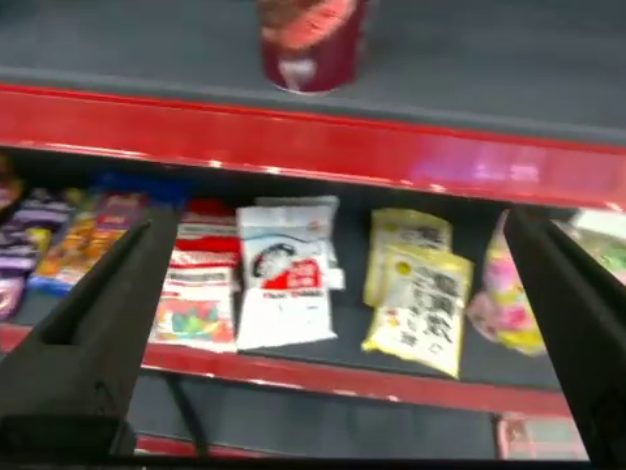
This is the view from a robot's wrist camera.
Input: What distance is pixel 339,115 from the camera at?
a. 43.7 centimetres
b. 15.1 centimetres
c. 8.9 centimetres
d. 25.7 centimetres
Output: d. 25.7 centimetres
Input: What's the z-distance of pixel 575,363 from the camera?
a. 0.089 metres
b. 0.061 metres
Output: a. 0.089 metres
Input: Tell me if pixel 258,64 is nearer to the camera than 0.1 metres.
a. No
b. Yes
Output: a. No
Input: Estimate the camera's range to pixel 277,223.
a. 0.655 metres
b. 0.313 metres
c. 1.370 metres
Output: a. 0.655 metres
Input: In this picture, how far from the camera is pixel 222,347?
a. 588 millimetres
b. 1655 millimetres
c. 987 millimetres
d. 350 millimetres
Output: a. 588 millimetres
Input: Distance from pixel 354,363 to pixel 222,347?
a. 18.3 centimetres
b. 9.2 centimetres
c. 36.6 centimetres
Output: a. 18.3 centimetres
